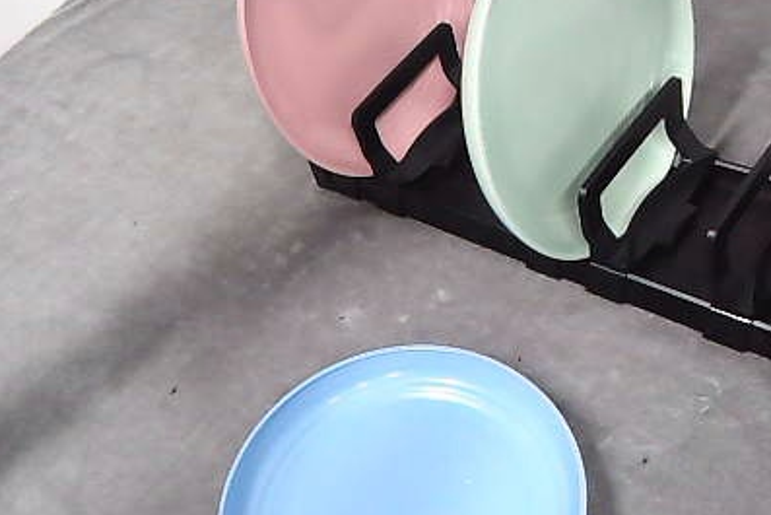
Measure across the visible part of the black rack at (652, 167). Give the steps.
True span ≈ 12.7 cm
Edges: (602, 294), (681, 98)
Apparent span = √((681 − 602)² + (294 − 98)²) = 211 px
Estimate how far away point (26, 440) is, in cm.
59.3
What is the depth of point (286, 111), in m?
0.561
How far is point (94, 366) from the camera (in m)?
0.616
